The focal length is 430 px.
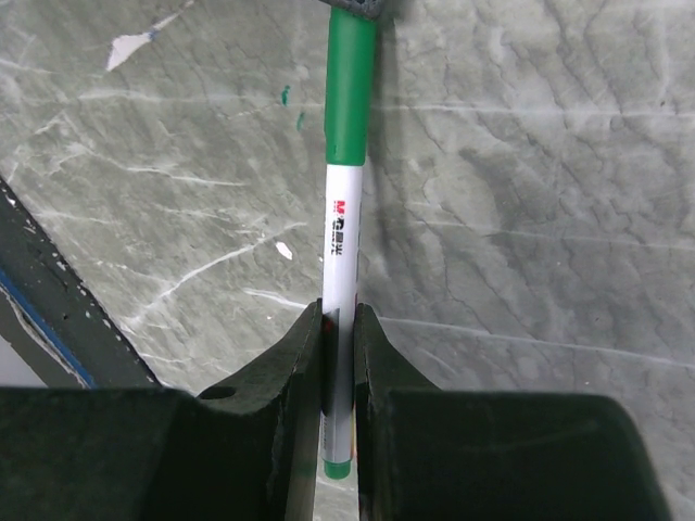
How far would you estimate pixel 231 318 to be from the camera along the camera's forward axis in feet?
0.642

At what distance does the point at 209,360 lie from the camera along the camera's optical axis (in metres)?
0.221

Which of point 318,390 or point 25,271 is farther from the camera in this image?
point 25,271

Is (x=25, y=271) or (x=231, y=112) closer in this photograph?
(x=231, y=112)

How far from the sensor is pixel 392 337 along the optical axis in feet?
0.545

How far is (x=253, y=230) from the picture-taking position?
0.539ft

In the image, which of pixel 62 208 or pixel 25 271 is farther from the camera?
pixel 25 271

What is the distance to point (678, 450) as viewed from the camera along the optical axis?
0.145 m

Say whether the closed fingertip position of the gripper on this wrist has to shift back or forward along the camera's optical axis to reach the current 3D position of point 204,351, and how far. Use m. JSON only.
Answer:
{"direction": "forward", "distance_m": 0.068}

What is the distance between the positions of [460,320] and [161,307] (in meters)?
0.147

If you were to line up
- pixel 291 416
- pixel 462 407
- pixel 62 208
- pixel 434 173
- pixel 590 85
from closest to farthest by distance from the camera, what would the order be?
pixel 462 407, pixel 291 416, pixel 590 85, pixel 434 173, pixel 62 208

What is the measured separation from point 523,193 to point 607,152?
2.3cm

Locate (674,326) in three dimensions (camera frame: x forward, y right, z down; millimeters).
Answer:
(124, 94, 20)

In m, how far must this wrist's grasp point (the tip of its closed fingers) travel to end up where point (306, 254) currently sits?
0.026

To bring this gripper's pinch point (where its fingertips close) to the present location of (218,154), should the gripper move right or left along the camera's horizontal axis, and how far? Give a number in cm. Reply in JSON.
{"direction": "left", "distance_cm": 4.4}

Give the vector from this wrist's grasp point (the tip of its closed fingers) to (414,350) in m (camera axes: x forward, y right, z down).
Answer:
(0.016, 0.028, 0.017)

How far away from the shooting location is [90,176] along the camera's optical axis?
0.183 m

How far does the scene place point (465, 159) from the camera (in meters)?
0.122

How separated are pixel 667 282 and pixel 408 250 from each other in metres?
0.075

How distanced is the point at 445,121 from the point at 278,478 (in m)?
0.097

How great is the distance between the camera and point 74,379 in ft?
0.914

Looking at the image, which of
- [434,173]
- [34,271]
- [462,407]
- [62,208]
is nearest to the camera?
[462,407]

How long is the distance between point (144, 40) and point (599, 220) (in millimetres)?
152

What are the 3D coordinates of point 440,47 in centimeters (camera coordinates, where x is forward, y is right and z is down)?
(11.0, 2.2, -5.5)

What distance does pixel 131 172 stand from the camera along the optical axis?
0.565 ft

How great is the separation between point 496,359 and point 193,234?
0.129 meters

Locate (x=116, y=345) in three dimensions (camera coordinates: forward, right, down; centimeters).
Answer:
(24.5, -13.8, 5.1)
